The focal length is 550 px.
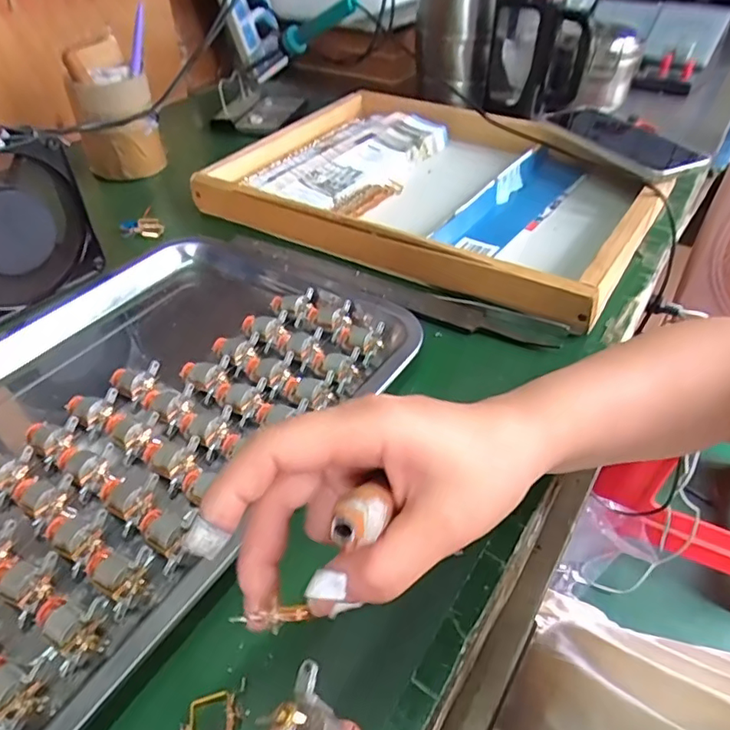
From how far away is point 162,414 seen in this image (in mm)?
347

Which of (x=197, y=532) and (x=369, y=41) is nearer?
(x=197, y=532)

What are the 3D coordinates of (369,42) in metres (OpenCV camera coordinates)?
(0.008, -0.502, 0.861)

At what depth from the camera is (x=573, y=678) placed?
1.385ft

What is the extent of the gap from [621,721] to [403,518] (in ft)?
0.975

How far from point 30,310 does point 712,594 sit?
116.0 centimetres

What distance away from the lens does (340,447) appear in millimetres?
185

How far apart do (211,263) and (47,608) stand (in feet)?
1.001

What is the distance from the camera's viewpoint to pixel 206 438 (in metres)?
0.330

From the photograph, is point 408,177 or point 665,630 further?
point 665,630

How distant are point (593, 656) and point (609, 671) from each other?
0.024 meters

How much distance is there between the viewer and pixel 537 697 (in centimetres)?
43.4

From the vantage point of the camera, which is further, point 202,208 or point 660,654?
point 202,208

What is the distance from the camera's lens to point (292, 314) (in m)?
0.423

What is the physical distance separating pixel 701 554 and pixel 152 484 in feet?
3.319

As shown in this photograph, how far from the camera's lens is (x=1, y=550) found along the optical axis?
276 mm

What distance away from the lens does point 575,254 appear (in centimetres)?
51.1

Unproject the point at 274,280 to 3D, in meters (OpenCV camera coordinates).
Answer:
(-0.075, -0.070, 0.459)

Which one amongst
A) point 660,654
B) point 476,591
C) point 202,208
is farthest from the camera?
point 202,208

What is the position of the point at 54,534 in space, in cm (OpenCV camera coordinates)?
(-16.1, 8.8, 28.6)

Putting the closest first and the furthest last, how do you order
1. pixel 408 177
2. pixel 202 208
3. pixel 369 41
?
pixel 202 208
pixel 408 177
pixel 369 41

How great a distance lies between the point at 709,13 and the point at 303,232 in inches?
30.75

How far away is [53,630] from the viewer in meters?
0.247
